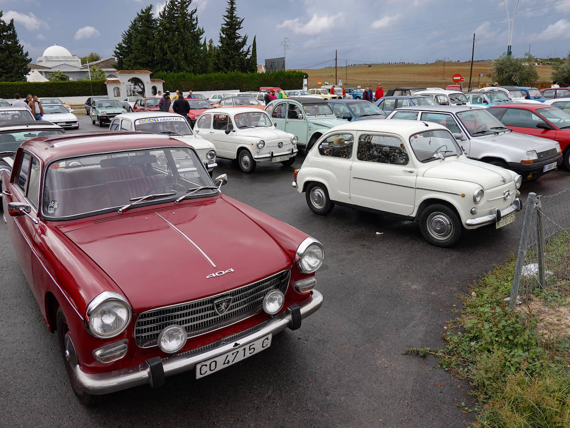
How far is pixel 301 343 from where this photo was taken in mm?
4020

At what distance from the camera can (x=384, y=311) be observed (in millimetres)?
4539

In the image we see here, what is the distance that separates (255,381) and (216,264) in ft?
3.67

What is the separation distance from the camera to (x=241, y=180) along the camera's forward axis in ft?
37.2

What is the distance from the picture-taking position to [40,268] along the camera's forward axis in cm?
351

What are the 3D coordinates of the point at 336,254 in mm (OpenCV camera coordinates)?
(750, 589, 6105)

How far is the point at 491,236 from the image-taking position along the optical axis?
6.60 m

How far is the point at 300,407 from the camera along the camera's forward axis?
10.4ft

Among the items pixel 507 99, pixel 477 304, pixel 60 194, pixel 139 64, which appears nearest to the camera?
pixel 60 194

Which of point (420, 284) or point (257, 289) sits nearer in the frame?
point (257, 289)

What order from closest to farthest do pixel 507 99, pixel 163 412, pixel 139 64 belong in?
pixel 163 412 → pixel 507 99 → pixel 139 64

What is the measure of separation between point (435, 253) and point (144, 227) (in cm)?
421

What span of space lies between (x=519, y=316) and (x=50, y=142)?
503 cm

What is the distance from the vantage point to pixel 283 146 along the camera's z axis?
38.7 feet

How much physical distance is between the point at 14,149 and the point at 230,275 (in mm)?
8381

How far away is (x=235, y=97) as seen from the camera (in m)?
22.9

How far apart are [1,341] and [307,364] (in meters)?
2.95

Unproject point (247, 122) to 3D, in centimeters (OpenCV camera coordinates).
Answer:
(-111, -269, 1239)

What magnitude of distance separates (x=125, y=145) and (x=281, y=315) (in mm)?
2330

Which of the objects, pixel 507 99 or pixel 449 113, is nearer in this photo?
pixel 449 113

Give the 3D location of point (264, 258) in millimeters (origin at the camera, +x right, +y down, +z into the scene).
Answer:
(-160, 347, 3309)

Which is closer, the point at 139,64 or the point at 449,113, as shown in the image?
the point at 449,113

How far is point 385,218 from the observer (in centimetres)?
775
